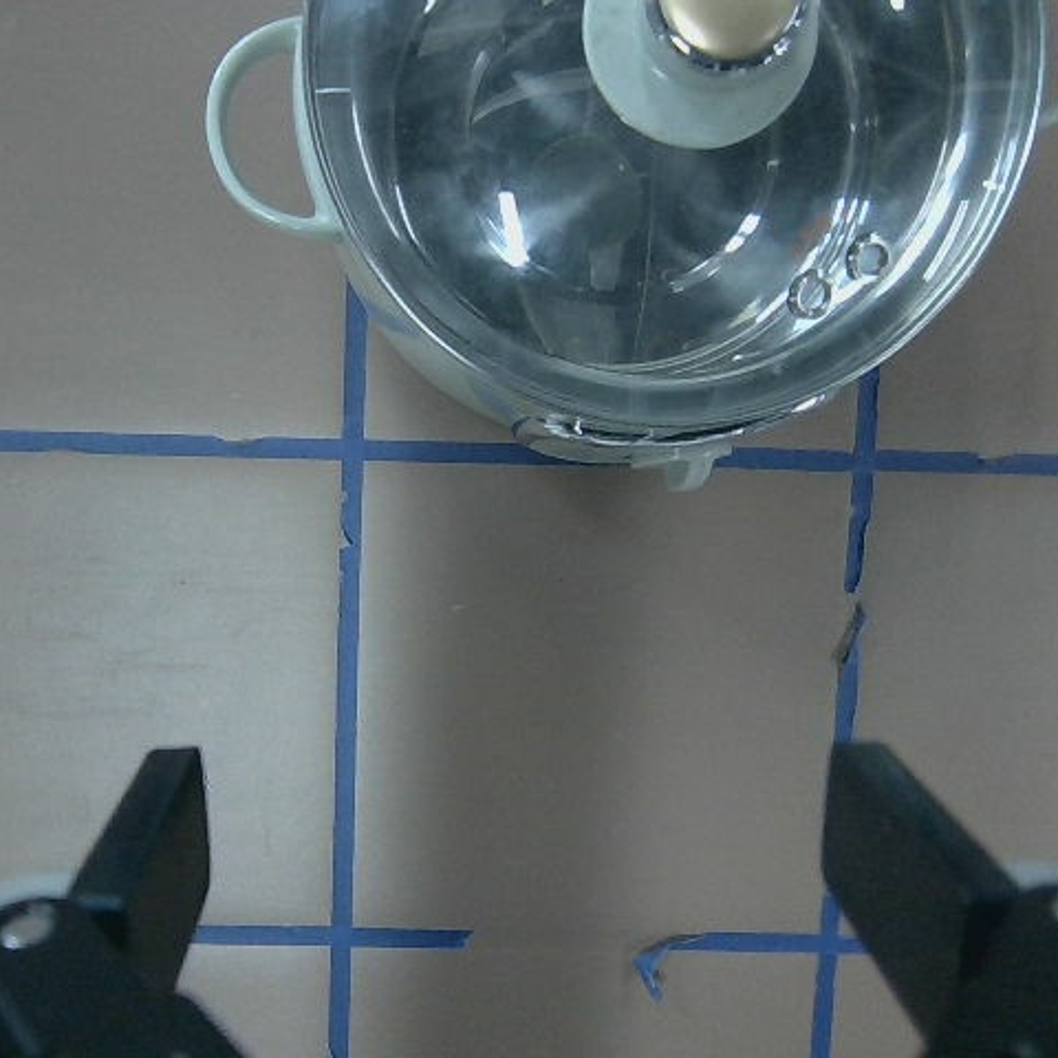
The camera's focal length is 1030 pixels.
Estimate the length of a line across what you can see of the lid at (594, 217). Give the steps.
Actual size ≈ 21.3 cm
Endpoints: (340, 217), (1001, 217)
Apparent size = 1001 − 340 = 661 px
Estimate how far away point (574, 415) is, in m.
0.341
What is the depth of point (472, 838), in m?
0.500
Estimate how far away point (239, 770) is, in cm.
49.6
